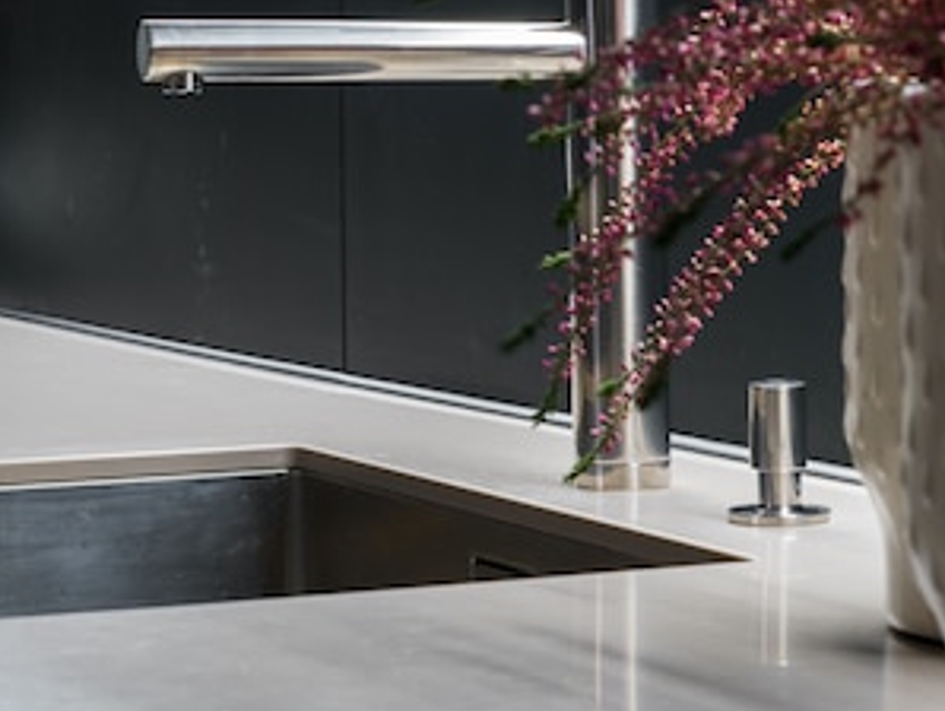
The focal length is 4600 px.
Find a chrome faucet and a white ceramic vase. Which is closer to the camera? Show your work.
Chrome faucet: pixel (493, 61), depth ≈ 209.3 cm
White ceramic vase: pixel (876, 376), depth ≈ 167.7 cm
Compare the depths: 167.7 < 209.3
Closer to the camera: white ceramic vase
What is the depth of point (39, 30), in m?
3.085
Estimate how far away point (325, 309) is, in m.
2.617
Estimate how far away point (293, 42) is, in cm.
204.3
